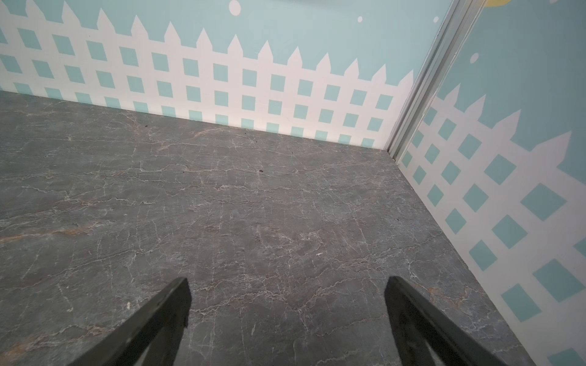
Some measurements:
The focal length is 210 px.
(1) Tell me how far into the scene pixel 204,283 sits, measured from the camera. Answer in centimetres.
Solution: ~19.5 cm
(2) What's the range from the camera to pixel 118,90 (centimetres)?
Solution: ~44.7 cm
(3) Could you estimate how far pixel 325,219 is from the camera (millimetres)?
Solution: ~283 mm
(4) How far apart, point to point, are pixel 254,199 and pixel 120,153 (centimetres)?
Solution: ~22.4 cm
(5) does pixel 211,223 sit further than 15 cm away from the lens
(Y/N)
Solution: Y
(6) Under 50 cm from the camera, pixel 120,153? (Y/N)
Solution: Y
